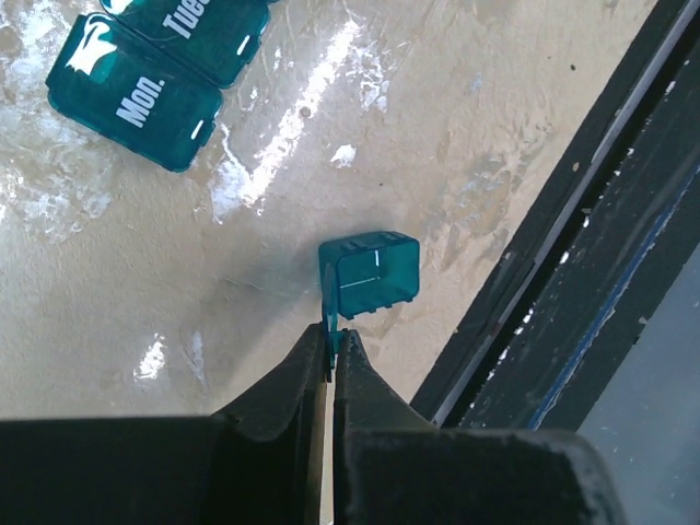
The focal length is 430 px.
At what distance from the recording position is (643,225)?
0.876 feet

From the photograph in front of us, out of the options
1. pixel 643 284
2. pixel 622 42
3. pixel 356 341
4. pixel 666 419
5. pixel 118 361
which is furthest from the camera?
pixel 666 419

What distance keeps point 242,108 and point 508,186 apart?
0.14 m

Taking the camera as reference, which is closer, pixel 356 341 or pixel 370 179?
pixel 356 341

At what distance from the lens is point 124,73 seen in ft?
0.37

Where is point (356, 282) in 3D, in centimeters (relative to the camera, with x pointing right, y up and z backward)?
(0.0, -0.7, -17.0)

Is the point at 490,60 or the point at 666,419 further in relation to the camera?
the point at 666,419

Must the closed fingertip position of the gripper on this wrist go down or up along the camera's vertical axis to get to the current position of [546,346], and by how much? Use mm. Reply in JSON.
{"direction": "down", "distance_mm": 26}

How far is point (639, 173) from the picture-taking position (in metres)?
0.25

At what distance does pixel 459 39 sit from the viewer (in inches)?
7.07

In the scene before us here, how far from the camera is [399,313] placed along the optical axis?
0.21 m

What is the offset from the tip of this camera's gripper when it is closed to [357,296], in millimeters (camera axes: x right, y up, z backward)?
(8, 12, -22)

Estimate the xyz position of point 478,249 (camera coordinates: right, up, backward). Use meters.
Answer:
(0.063, 0.008, -0.221)

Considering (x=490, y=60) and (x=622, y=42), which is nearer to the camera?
(x=490, y=60)

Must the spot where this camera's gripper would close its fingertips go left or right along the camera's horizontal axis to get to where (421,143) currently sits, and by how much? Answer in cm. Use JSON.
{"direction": "right", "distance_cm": 3.7}

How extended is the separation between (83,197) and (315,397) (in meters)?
0.11

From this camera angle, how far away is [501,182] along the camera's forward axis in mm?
214

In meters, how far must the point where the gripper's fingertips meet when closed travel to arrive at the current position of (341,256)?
0.03

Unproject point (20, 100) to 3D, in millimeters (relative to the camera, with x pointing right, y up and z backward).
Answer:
(-99, 49, -124)

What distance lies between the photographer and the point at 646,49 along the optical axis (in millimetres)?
230

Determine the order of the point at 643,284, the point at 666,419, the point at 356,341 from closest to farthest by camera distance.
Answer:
the point at 356,341
the point at 643,284
the point at 666,419

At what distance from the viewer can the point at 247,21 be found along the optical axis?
0.404 ft

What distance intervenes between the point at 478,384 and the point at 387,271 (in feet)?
0.40

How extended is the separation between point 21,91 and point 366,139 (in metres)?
0.12

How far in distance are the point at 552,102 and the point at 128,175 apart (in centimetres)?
19.5

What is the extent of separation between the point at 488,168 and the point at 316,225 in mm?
92

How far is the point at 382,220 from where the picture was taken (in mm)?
191
